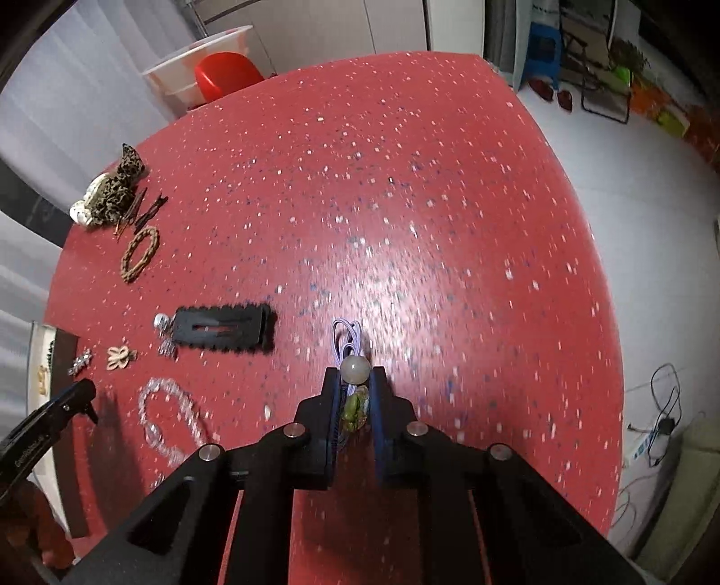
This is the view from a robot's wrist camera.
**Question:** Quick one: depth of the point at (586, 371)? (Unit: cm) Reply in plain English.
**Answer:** The z-distance from the camera to the point at (586, 371) is 11.1 cm.

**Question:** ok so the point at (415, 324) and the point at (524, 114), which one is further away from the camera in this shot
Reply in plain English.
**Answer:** As for the point at (415, 324) and the point at (524, 114), the farther away is the point at (524, 114).

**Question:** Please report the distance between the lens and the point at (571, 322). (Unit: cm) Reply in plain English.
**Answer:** The camera is separated from the point at (571, 322) by 12.1 cm.

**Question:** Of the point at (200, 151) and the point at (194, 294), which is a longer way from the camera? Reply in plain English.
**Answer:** Of the point at (200, 151) and the point at (194, 294), the camera is farther from the point at (200, 151).

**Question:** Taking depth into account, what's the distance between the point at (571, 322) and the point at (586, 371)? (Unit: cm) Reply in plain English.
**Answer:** The Euclidean distance from the point at (571, 322) to the point at (586, 371) measures 3.0 cm.

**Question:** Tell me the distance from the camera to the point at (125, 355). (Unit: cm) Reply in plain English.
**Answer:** The depth at the point at (125, 355) is 16.9 cm.

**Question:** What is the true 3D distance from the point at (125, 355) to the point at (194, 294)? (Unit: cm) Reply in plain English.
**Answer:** A straight line from the point at (125, 355) to the point at (194, 294) would be 8.9 cm long.

